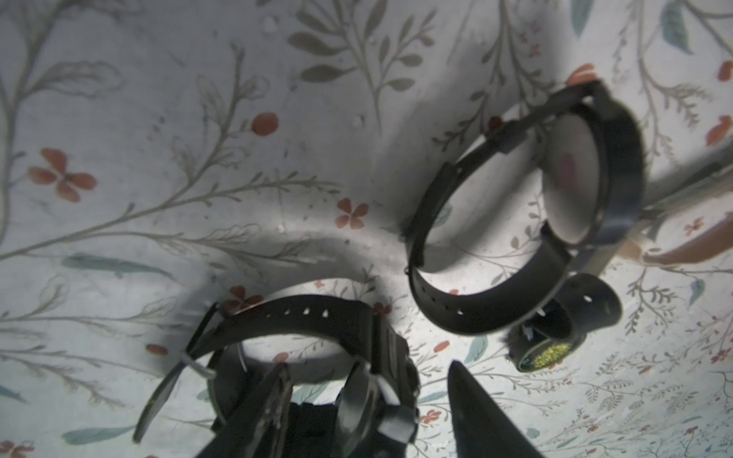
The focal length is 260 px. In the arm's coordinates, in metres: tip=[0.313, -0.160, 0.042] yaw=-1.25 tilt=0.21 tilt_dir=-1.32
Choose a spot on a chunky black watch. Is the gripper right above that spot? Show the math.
Chunky black watch: at (380, 356)
Spot straight below the gripper: (366, 374)
Offset right in the image ≈ 0.004 m
Offset up in the image ≈ 0.015 m
Image right, in the arm's axes = (cos(yaw), sin(yaw)) = (cos(-1.25), sin(-1.25)) = (0.315, -0.949)
Image up, in the arm's axes = (-sin(yaw), cos(yaw)) = (0.949, 0.315)
Move = offset right × image right + offset up × image up = 0.004 × (0.315, -0.949) + 0.015 × (0.949, 0.315) = (0.015, 0.001) m
Goal = tip + move = (0.313, -0.160) + (0.015, 0.001) = (0.328, -0.159) m
Length of the move = √(0.015² + 0.001²) = 0.015 m
Lined up (within 0.02 m)? 0.015 < 0.02, so yes
